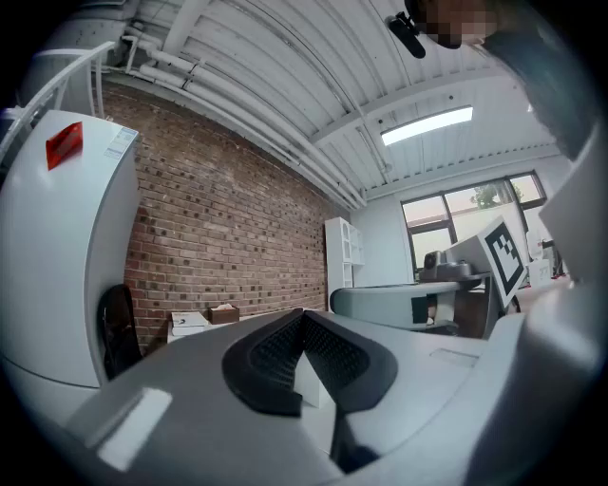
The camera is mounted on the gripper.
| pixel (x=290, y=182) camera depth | 192.2 centimetres |
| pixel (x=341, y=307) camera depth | 10.9 centimetres |
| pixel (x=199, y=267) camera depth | 90.9 centimetres |
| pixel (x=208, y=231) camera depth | 101.0 centimetres |
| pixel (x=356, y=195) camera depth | 277.4 centimetres |
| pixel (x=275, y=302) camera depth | 138.2 centimetres |
